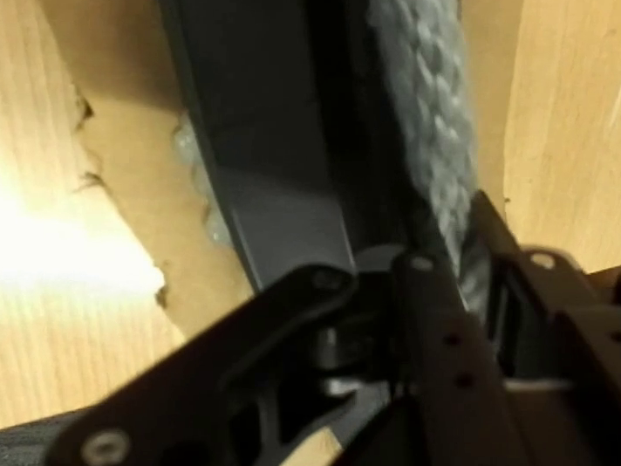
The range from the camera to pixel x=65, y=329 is 0.23 m.
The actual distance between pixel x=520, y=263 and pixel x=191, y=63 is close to 0.08 m.
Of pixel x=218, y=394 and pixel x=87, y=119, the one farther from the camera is pixel x=87, y=119.
